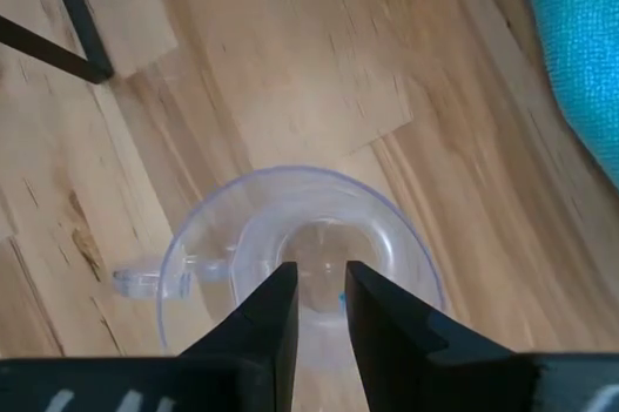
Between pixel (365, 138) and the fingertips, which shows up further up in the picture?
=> Pixel (365, 138) is further up in the picture.
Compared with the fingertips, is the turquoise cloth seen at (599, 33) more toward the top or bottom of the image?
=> The turquoise cloth seen at (599, 33) is closer to the top edge than the fingertips.
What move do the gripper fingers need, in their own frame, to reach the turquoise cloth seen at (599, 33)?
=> 9.8 cm to the right, 6.8 cm up and 5.0 cm forward to get there.
